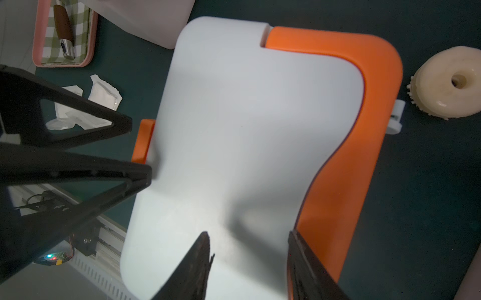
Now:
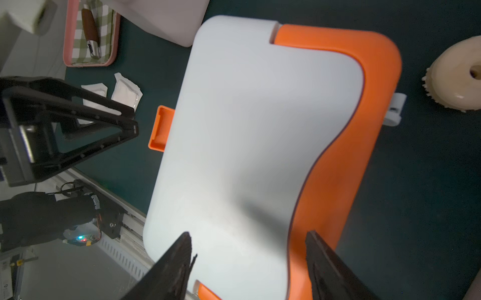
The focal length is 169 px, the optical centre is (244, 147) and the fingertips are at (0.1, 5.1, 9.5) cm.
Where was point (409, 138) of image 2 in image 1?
[395, 145]
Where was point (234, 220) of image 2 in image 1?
[225, 242]
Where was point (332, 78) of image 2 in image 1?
[328, 84]
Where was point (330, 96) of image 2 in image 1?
[326, 104]
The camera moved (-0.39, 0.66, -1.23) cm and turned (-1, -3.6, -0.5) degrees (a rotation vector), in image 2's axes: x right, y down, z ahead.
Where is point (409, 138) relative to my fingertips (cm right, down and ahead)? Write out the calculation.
In image 1: (395, 145)
Lens distortion: small
With the camera's turn undone = (395, 145) rotated by (1, 3.6, 0.5) degrees = (415, 143)
Disparity in x = 415 − 409 = 6 px, too small to triangulate
Depth by eye ≈ 21.3 cm
Right of the camera = (x − centre x) × depth ÷ focal length = (409 − 244) × 21.3 ÷ 169 = 20.8 cm
Down from the camera = (y − centre y) × depth ÷ focal length = (138 − 147) × 21.3 ÷ 169 = -1.1 cm
Offset = (right, down, depth) − fingertips = (20.8, -1.1, 21.3) − (0.1, 5.1, 9.5) = (20.7, -6.2, 11.8) cm
Would closing now pinch that exact spot? no
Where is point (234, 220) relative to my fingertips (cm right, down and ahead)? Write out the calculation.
In image 1: (225, 242)
Lens distortion: small
With the camera's turn undone = (225, 242) rotated by (1, 3.6, 0.5) degrees = (235, 238)
Disparity in y = 238 − 220 = 18 px
Pixels from centre = 238 − 147 = 91 px
Depth = (focal length × move down − pixels from centre × move ahead) ÷ disparity = (169 × 0.66 − 91 × (-1.23)) ÷ 18 = (111.54 − (-111.93)) ÷ 18 = 223.47 ÷ 18 = 12.4 cm
Right of the camera ≈ -0.7 cm
Down from the camera ≈ 5.0 cm
Offset = (right, down, depth) − fingertips = (-0.7, 5.0, 12.4) − (0.1, 5.1, 9.5) = (-0.8, -0.1, 2.9) cm
Would closing now pinch that exact spot? no
